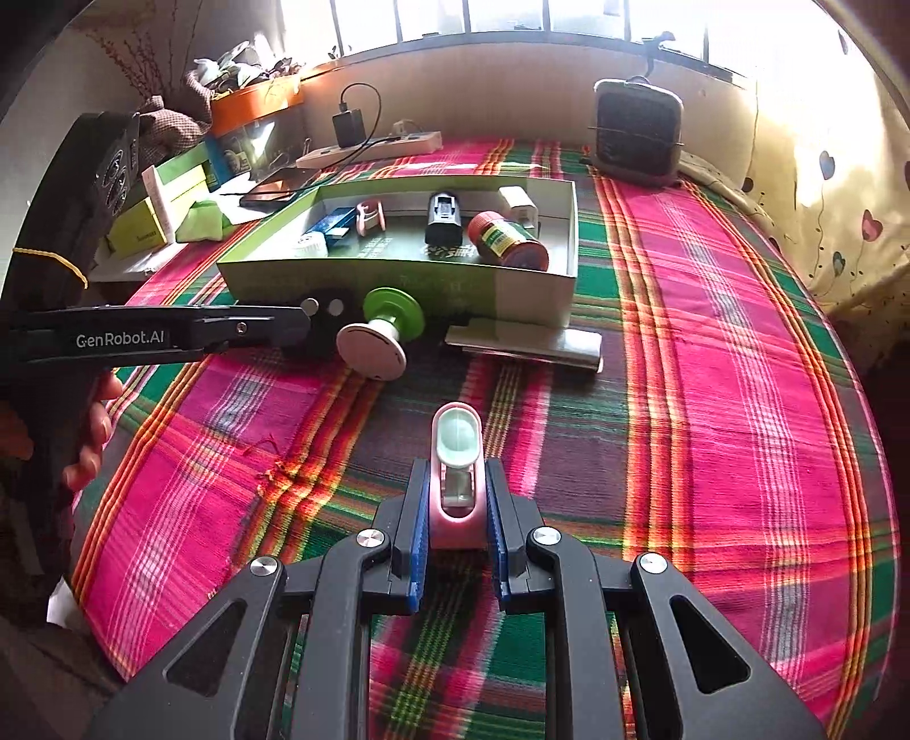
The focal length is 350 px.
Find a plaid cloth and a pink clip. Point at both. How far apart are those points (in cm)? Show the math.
Plaid cloth: at (722, 445), depth ≈ 12.2 cm
Pink clip: at (453, 530), depth ≈ 10.1 cm
Difference across the image ≈ 12.2 cm
Depth difference = 12.2 − 10.1 = 2.1 cm
Total distance = √(difference across the image² + depth difference²) = √(12.2² + 2.1²) = 12.4 cm
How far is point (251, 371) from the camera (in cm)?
18.1
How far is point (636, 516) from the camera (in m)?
0.111
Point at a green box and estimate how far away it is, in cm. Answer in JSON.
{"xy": [267, 268], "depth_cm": 19.5}
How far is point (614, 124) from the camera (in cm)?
29.9
